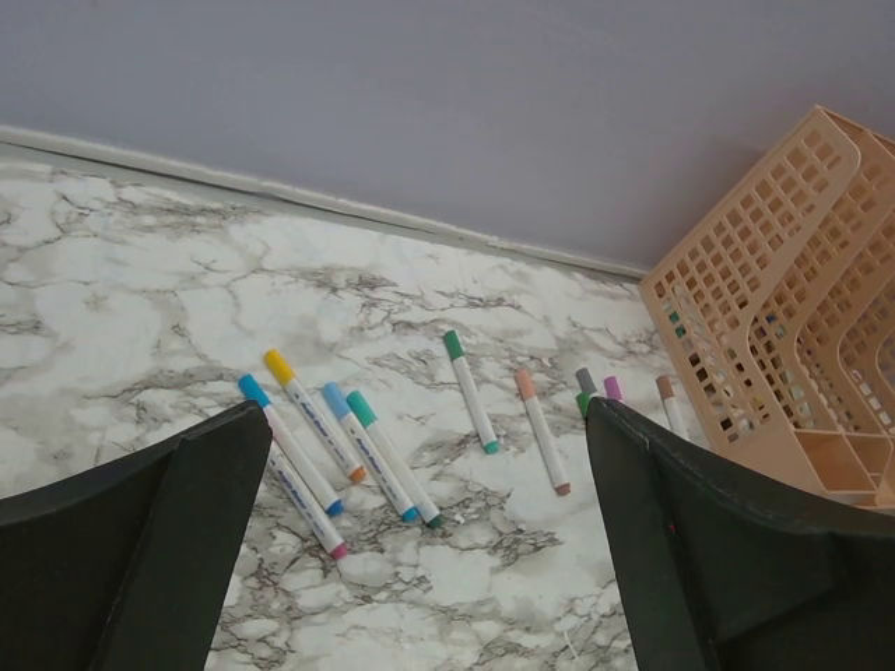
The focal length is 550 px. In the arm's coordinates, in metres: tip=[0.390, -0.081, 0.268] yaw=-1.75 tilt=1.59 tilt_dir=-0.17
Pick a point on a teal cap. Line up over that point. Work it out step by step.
Teal cap: pixel (355, 399)
Going straight down, the gripper lands at: (266, 630)
Offset right in the image ≈ 0.032 m
Offset up in the image ≈ 0.168 m
Image right, in the arm's axes = (cos(yaw), sin(yaw)) = (cos(-1.75), sin(-1.75)) = (-0.178, -0.984)
Image up, in the arm's axes = (-sin(yaw), cos(yaw)) = (0.984, -0.178)
Move = offset right × image right + offset up × image up = 0.032 × (-0.178, -0.984) + 0.168 × (0.984, -0.178) = (0.160, -0.061) m
Goal = tip + move = (0.390, -0.081) + (0.160, -0.061) = (0.550, -0.142) m
Distance to move = √(0.160² + (-0.061)²) = 0.171 m
Lined up before moving (within 0.02 m)? 0.171 ≥ 0.02, so no
